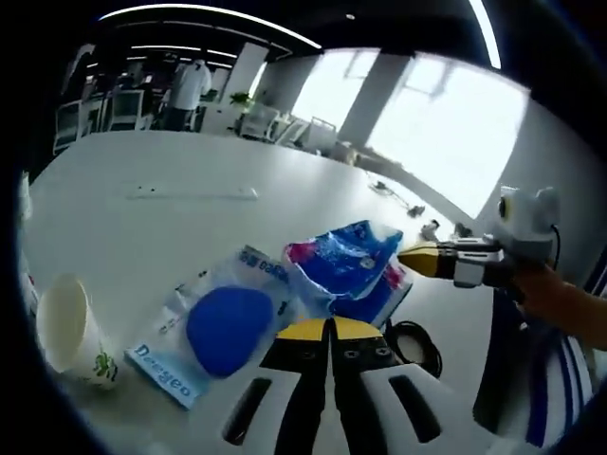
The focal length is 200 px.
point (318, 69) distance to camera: 126 inches
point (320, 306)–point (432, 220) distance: 43 inches
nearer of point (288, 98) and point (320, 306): point (320, 306)
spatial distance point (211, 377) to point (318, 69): 186 inches
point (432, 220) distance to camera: 40 inches
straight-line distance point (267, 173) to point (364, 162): 72 inches
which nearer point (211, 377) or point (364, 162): point (211, 377)
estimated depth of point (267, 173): 22 inches
